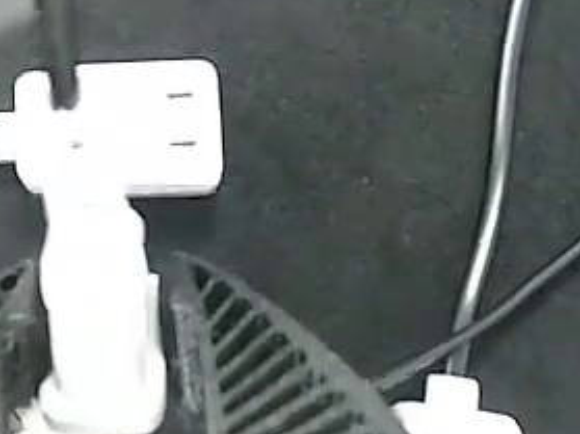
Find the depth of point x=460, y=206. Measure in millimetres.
In this image, the depth of point x=460, y=206 is roughly 251 millimetres.
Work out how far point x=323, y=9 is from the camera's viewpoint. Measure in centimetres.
Point x=323, y=9 appears at a camera distance of 25.3 centimetres.
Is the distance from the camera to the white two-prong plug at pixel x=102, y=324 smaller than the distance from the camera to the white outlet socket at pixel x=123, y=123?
Yes
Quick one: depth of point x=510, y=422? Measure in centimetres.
The camera sees point x=510, y=422 at a depth of 22.5 centimetres.
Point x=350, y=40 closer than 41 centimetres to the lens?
Yes
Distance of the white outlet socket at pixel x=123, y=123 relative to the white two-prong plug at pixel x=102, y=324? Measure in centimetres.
A straight line from the white two-prong plug at pixel x=102, y=324 to the white outlet socket at pixel x=123, y=123 would be 11.1 centimetres long.
